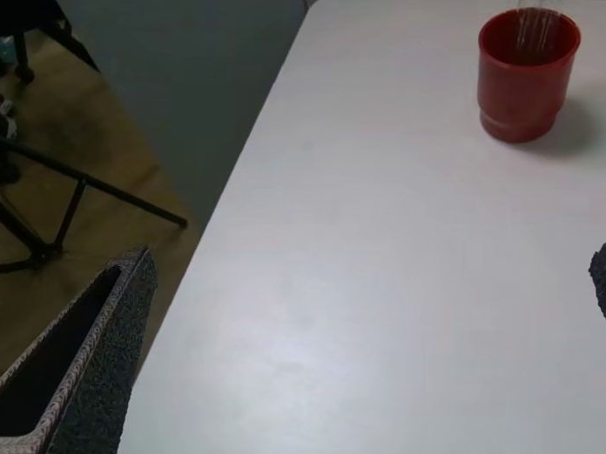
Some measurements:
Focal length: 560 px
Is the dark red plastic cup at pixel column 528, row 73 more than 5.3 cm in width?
Yes.

